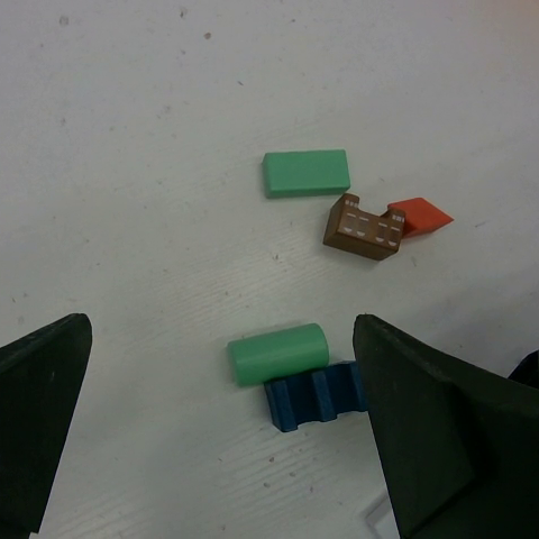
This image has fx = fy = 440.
(1) If a sheet slid horizontally across the camera's lens and covered the red block located at [426, 218] before the green cylinder located at [293, 350], which side did it come in from, left or right?
Solution: right
(2) Dragging the mouse pointer from the green block located at [316, 173] to the red block located at [426, 218] in this image, which way would it move, left or right?
Solution: right
(3) After rotating the image 180 degrees, would the green block located at [316, 173] be shown higher than the blue notched block located at [316, 395]?
Solution: no
